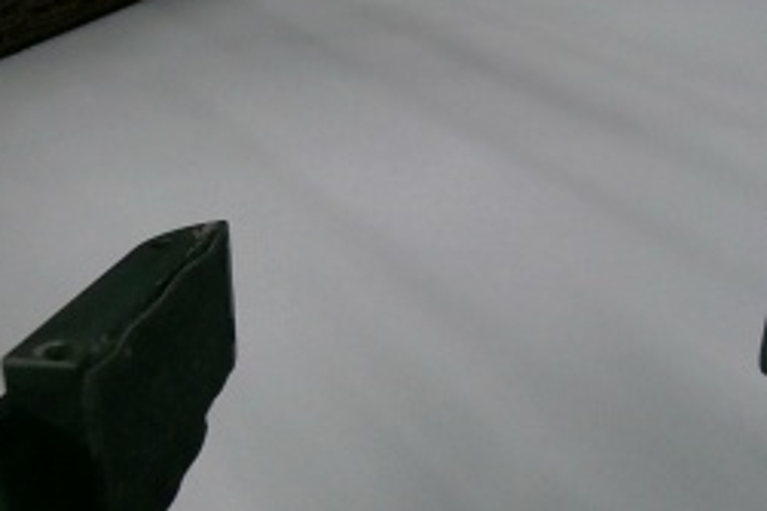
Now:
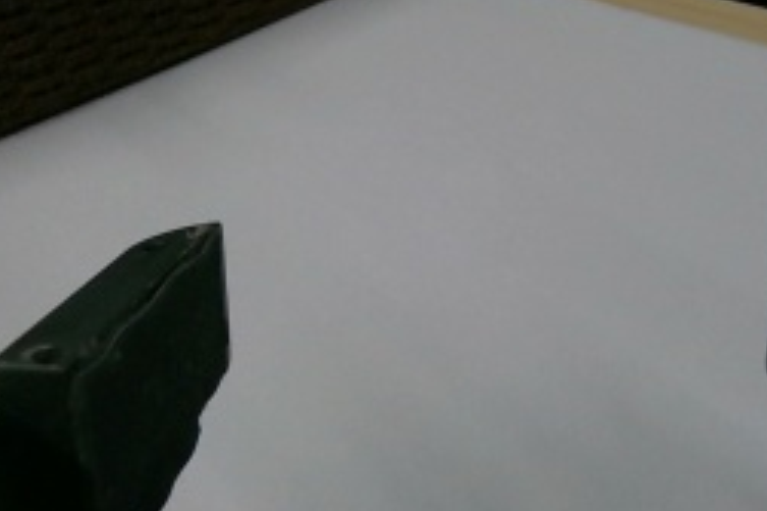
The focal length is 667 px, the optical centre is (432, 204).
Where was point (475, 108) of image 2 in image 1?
[496, 21]
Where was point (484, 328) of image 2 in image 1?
[509, 237]
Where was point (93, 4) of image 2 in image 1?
out of view
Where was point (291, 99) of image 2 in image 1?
[304, 15]
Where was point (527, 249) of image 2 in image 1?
[553, 159]
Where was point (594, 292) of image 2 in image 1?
[625, 201]
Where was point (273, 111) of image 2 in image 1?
[285, 27]
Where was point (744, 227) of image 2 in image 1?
out of view
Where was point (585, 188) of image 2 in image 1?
[614, 98]
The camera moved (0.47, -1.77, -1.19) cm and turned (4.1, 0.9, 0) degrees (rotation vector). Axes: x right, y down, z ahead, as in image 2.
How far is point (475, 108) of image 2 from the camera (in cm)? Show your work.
Same point in image 1: (496, 21)
Lens distortion: small
Without the rotation = (496, 21) rotated by (-4.1, -0.9, 0) degrees = (484, 72)
Shift in y = 72 - 108 = -36 px
Pixels from centre = 72 - 204 = -132 px
Depth = (focal length × move down - pixels from centre × move ahead) / shift = (667 × (-1.77) - (-132) × (-1.19)) / (-36) = (-1180.59 - 157.08) / (-36) = -1337.67 / (-36) = 37.2 cm
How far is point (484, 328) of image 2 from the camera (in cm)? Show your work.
Same point in image 1: (509, 237)
Lens distortion: small
Without the rotation = (509, 237) rotated by (-4.1, -0.9, 0) degrees = (499, 285)
Shift in y = 285 - 328 = -43 px
Pixels from centre = 285 - 204 = 81 px
Depth = (focal length × move down - pixels from centre × move ahead) / shift = (667 × (-1.77) - 81 × (-1.19)) / (-43) = (-1180.59 - (-96.39)) / (-43) = -1084.2 / (-43) = 25.2 cm
